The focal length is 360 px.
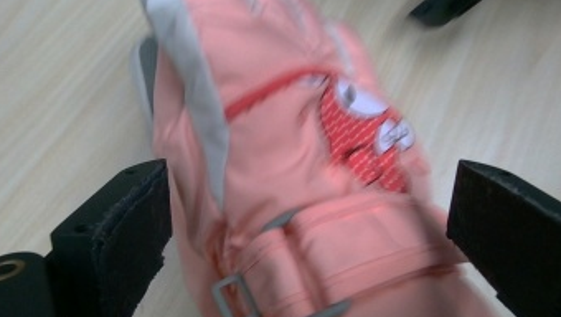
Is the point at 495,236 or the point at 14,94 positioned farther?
the point at 14,94

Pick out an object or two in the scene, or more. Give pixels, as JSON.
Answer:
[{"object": "glove", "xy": [301, 124]}]

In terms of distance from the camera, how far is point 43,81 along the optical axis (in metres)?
0.208

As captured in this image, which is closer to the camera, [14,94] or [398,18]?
[14,94]

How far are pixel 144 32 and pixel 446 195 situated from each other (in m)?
0.203

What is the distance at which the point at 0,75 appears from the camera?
0.208 metres

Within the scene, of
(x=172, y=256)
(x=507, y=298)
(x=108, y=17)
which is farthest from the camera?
(x=108, y=17)

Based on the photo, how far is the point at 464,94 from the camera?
21.5 cm

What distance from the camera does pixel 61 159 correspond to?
0.192 meters

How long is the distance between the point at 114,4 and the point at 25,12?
5.5 cm

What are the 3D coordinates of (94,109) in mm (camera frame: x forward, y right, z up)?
(203, -106, 28)

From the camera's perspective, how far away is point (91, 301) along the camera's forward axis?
0.208 feet

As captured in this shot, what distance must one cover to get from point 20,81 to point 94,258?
0.650 feet

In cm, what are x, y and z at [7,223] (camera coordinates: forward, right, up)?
(18.0, -13.9, -3.3)

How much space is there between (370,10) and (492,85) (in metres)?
0.089

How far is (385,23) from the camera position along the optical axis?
231 mm

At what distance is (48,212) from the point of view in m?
0.183

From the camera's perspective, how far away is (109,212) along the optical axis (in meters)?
0.069
